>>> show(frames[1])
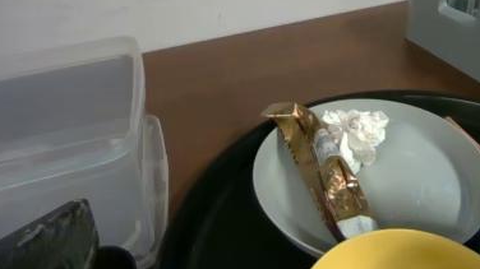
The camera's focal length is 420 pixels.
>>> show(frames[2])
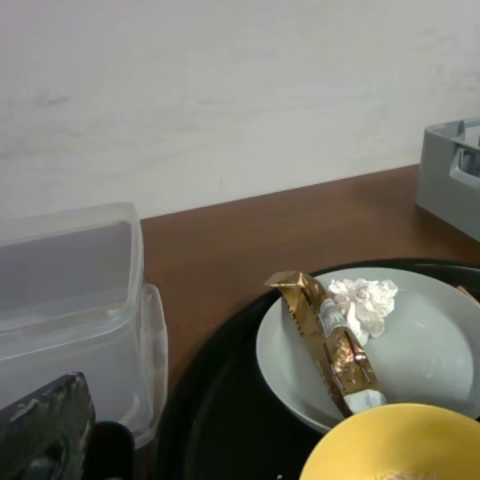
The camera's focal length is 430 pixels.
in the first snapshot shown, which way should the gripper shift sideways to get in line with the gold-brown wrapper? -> Right.
